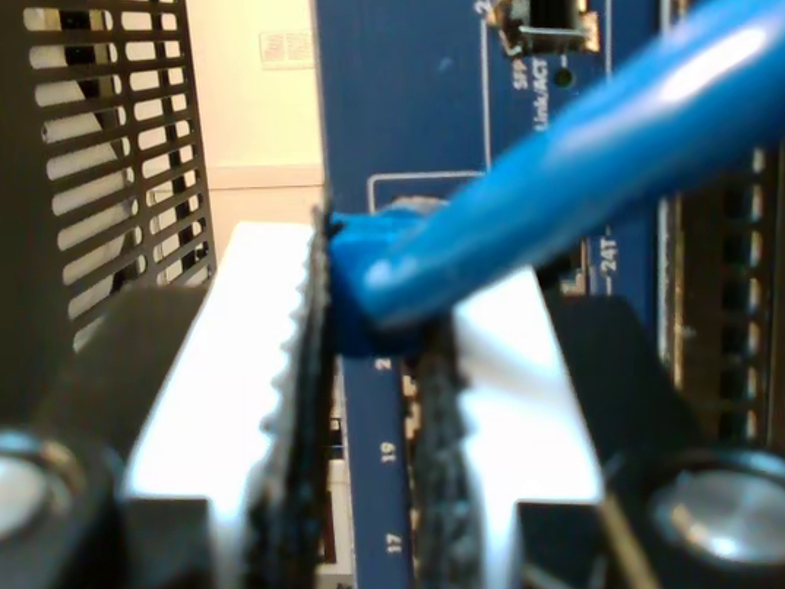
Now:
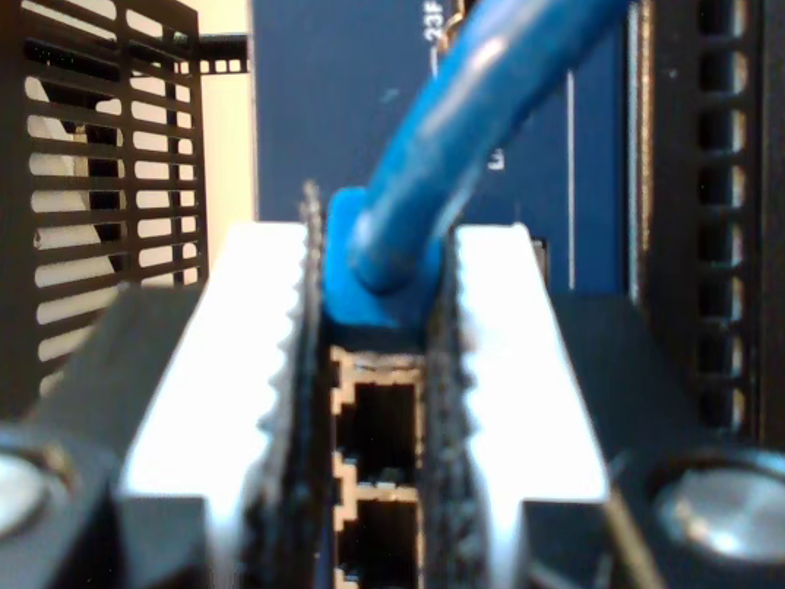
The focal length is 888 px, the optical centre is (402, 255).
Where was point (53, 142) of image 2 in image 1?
[49, 33]
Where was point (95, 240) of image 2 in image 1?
[96, 127]
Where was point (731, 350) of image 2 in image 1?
[749, 290]
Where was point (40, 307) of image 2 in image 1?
[54, 198]
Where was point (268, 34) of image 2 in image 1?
[329, 10]
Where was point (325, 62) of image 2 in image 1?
[382, 35]
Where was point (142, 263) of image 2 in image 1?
[141, 146]
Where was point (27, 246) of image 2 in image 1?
[35, 141]
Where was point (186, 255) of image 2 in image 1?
[180, 132]
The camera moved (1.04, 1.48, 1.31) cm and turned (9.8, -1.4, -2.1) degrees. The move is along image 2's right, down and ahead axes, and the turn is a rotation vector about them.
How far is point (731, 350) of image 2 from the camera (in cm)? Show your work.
Same point in image 1: (749, 290)
Lens distortion: small
Corrected for the turn = (749, 290) rotated by (-9.8, 1.4, 2.1) degrees = (778, 459)
Disparity in y = 459 − 350 = 109 px
Pixels from centre = 459 − 255 = 204 px
Depth = (focal length × move down − pixels from centre × move ahead) / disparity = (888 × 1.48 − 204 × 1.31) / 109 = (1314.24 − 267.24) / 109 = 1047 / 109 = 9.6 cm
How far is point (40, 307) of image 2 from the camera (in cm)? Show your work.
Same point in image 1: (54, 198)
Lens distortion: small
Corrected for the turn = (54, 198) rotated by (-9.8, 1.4, 2.1) degrees = (78, 338)
Disparity in x = 78 − 40 = 38 px
Pixels from centre = 78 − 402 = -324 px
Depth = (focal length × move right − pixels from centre × move ahead) / disparity = (888 × 1.04 − (-324) × 1.31) / 38 = (923.52 − (-424.44)) / 38 = 1347.96 / 38 = 35.5 cm
